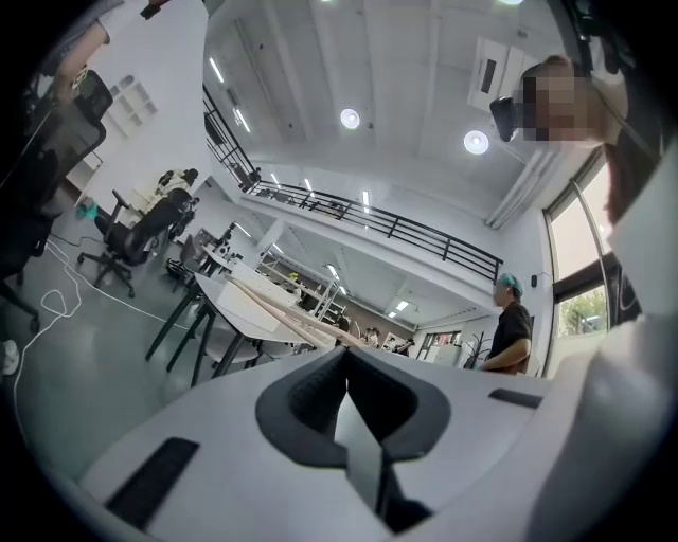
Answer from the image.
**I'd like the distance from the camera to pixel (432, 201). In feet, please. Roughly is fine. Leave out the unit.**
13

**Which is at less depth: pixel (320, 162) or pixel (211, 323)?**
pixel (211, 323)

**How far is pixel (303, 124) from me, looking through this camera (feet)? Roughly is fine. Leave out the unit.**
14

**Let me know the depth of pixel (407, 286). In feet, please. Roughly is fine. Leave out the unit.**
13

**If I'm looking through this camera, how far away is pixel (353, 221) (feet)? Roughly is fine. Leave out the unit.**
12

